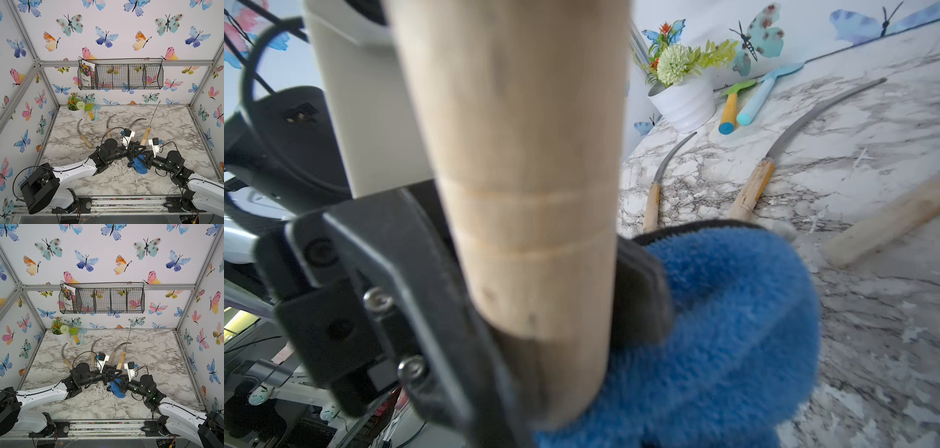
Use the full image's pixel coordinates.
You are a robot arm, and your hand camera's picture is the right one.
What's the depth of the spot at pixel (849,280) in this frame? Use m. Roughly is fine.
0.22 m
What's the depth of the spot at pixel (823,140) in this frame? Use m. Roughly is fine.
0.33 m
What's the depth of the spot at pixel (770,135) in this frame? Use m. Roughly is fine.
0.40 m
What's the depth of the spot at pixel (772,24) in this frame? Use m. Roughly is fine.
0.49 m
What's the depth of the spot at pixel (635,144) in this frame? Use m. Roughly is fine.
0.81 m
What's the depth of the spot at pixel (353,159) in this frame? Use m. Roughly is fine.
0.09 m
